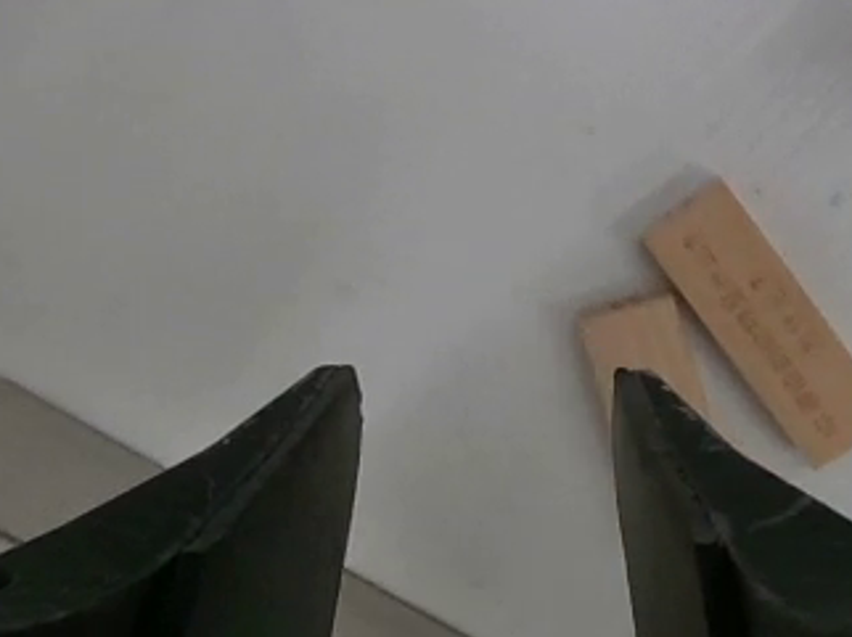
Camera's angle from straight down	17°
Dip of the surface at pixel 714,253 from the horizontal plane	4°
